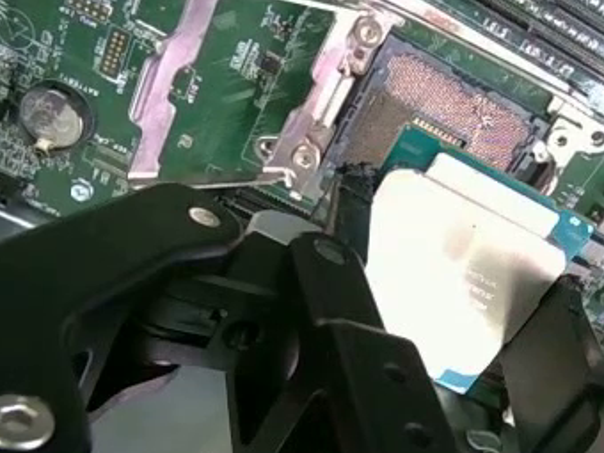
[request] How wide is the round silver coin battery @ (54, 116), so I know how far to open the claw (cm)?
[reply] The round silver coin battery @ (54, 116): about 2.2 centimetres.
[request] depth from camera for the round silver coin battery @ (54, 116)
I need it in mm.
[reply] 226 millimetres from the camera.
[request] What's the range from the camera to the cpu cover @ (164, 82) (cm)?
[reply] 22.3 centimetres.
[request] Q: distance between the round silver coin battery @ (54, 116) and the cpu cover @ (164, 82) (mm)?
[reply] I'd say 38 millimetres.
